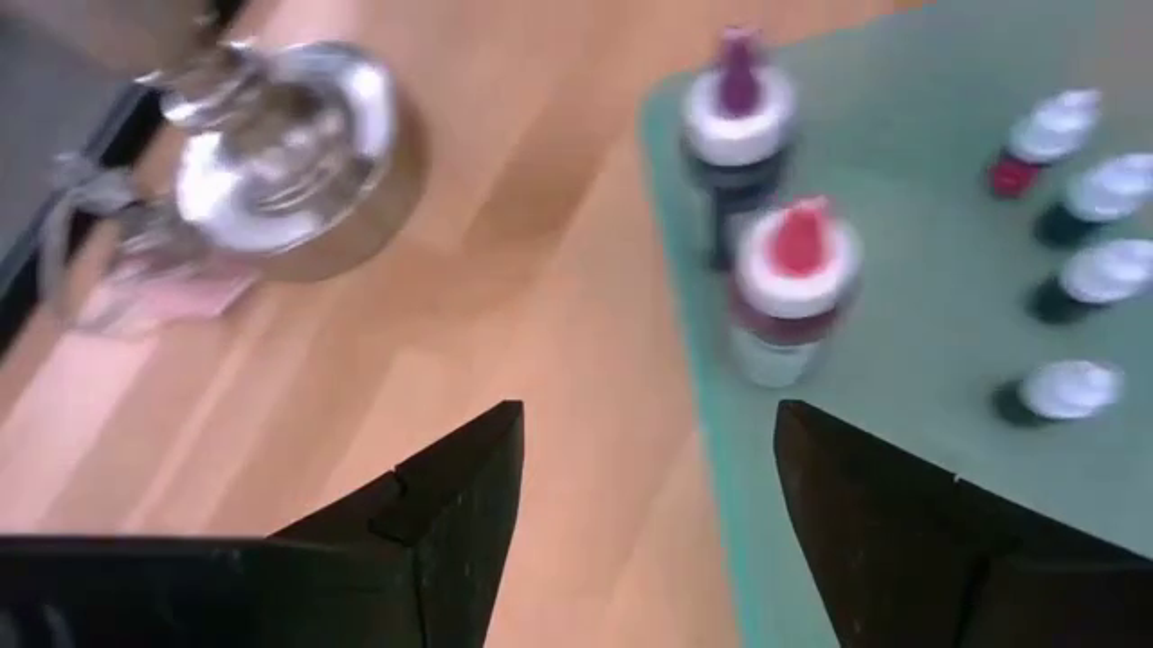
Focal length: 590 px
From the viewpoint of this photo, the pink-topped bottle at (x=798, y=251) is 14.3 cm away.
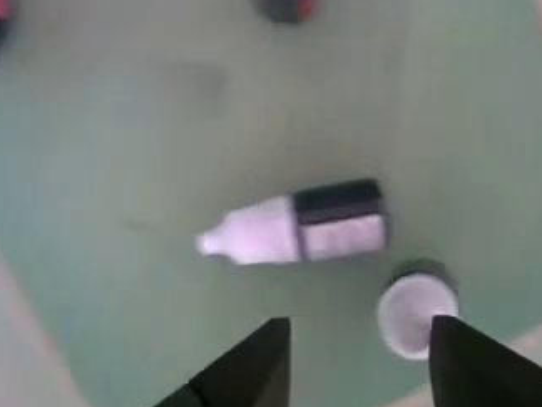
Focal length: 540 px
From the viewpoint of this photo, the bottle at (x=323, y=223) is 13.5 cm away.
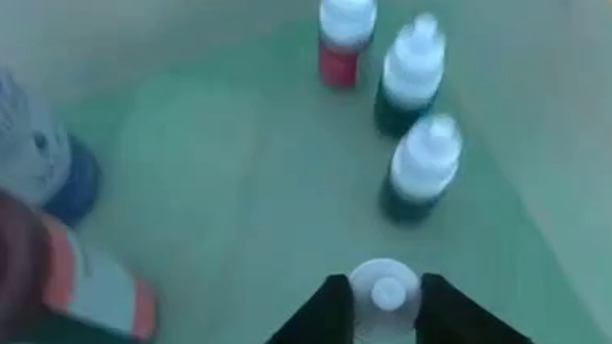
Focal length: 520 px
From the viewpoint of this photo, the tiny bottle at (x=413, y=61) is 14.6 cm away.
